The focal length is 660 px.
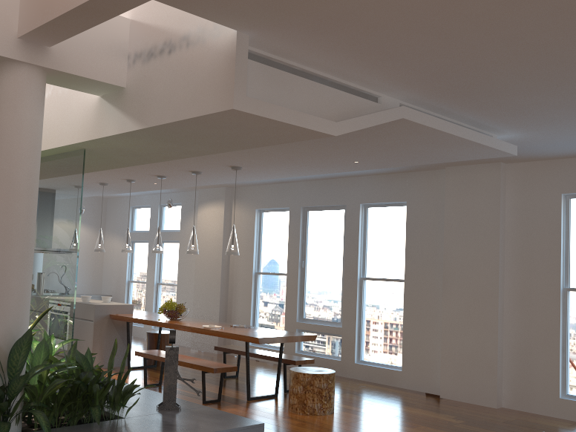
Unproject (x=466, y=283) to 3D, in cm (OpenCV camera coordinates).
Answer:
(204, 77, 762)

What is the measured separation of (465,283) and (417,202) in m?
1.23

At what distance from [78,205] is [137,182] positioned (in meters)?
4.13

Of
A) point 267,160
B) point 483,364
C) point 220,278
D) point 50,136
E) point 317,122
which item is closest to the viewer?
point 317,122

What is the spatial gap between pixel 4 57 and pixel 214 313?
730 centimetres

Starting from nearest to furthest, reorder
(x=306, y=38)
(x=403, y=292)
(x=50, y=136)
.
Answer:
1. (x=306, y=38)
2. (x=50, y=136)
3. (x=403, y=292)

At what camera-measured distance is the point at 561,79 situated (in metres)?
4.33

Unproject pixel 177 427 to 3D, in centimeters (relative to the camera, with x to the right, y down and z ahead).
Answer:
(-71, 134, 416)

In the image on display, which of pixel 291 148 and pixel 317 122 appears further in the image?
pixel 291 148

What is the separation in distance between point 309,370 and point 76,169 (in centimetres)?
311

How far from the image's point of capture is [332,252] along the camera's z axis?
932cm

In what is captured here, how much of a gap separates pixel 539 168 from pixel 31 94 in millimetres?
5445

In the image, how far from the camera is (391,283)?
858cm

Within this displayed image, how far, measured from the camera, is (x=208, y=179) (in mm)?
8502

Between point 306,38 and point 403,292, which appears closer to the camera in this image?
point 306,38

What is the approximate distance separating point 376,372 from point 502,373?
171 centimetres

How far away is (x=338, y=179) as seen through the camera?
364 inches

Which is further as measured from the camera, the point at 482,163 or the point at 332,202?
the point at 332,202

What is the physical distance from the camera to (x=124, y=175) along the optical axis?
333 inches

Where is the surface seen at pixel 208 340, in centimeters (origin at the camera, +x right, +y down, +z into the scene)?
(-129, 203, 1069)

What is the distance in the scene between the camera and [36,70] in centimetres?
398

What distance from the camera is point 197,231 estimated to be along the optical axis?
11.2m

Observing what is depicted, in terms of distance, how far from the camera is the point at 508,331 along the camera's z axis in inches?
290
